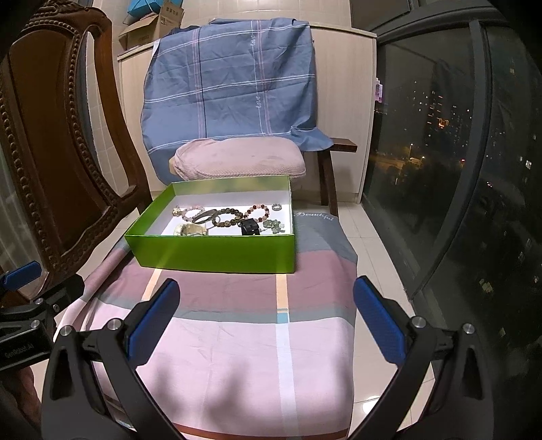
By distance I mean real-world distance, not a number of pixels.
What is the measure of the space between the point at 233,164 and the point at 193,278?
29.4 centimetres

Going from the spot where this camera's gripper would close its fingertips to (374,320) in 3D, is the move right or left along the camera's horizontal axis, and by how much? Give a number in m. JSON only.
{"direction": "right", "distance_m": 0.048}

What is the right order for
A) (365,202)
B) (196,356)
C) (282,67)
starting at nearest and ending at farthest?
(196,356) < (282,67) < (365,202)

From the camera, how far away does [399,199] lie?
0.849m

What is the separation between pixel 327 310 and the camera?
242 millimetres

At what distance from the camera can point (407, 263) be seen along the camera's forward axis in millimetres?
740

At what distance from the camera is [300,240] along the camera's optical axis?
35.8cm

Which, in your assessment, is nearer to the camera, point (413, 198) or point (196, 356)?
point (196, 356)

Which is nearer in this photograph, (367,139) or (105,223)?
(105,223)

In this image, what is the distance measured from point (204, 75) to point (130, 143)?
767 mm

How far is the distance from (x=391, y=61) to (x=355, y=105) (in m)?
0.358

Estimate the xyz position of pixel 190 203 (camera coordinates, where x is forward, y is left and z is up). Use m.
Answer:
(0.468, 0.181, 0.039)

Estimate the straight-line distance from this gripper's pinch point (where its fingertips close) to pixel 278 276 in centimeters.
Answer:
17.6

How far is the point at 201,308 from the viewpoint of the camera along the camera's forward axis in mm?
254

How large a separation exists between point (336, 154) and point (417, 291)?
858 mm

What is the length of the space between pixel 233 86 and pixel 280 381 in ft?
3.774

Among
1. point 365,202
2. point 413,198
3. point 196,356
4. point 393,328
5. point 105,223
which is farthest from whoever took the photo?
point 365,202

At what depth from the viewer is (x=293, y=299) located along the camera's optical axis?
263 millimetres

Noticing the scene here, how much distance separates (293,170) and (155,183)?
114.1 cm

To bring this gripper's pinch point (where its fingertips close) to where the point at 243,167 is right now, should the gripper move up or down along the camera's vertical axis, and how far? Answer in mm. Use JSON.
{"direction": "up", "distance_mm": 163}

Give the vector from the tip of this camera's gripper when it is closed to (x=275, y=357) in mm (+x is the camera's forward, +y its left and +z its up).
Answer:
(67, -7, -117)

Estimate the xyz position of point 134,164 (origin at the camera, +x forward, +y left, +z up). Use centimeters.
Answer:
(38.1, 29.4, 12.3)

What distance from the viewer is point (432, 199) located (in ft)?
1.938

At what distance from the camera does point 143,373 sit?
0.165m

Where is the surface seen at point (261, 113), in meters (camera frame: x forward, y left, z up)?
(0.975, 0.035, 0.551)

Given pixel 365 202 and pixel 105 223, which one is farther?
pixel 365 202

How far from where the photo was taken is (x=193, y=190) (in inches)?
17.88
